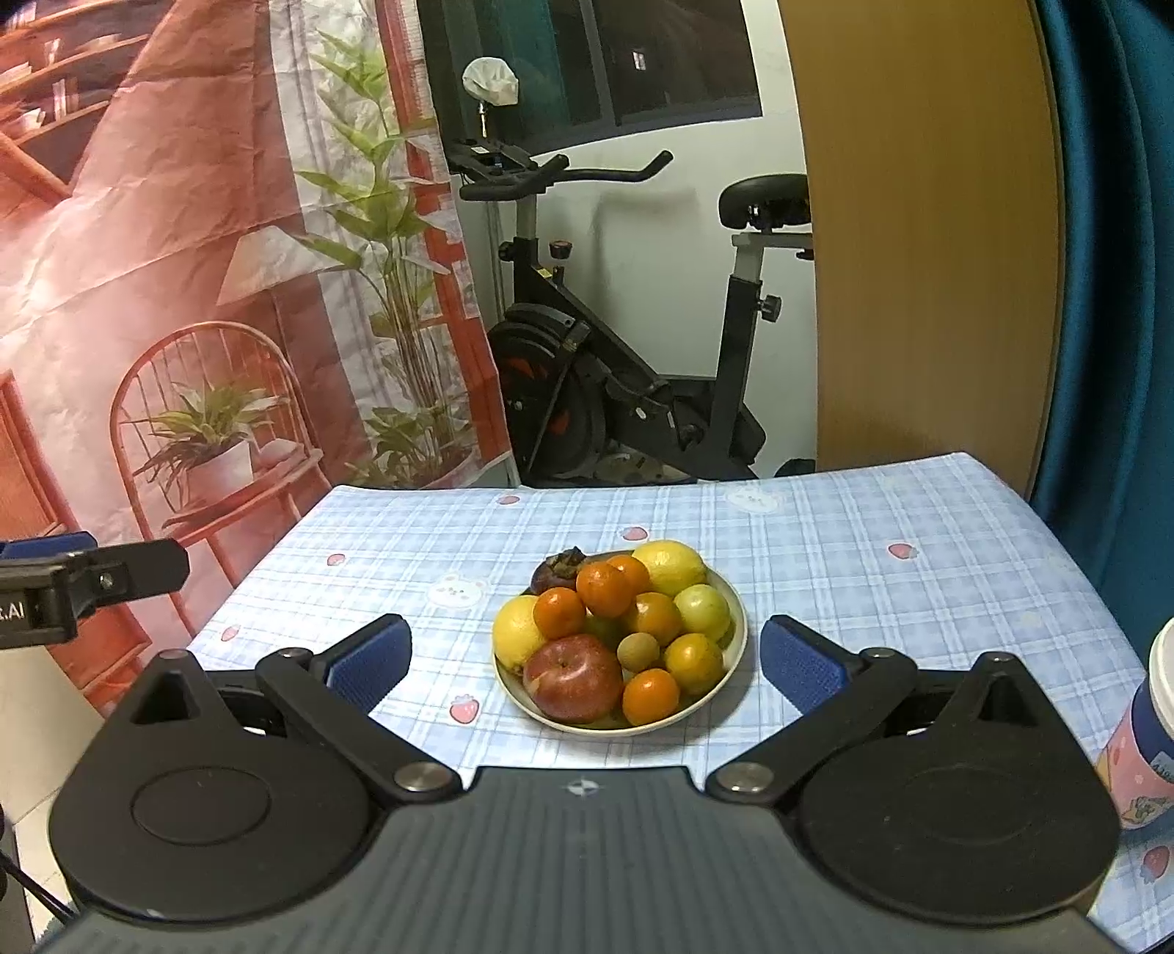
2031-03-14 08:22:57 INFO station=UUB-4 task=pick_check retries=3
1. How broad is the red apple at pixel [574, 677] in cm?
6.2cm
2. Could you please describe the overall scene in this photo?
A black and grey gripper reaches towards a table with a checked cloth, where a round dish holds a mix of fruit. Behind the table are an exercise bike, a wooden panel and a backdrop printed with plants and a chair. A teal curtain hangs on the right.
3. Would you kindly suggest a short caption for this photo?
Gripper facing a bowl of fruit
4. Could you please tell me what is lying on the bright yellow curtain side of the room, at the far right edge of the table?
The curtain on that side is actually teal rather than yellow, and a patterned pink and blue cup-like container is at the table's right edge.
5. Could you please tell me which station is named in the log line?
UUB-4
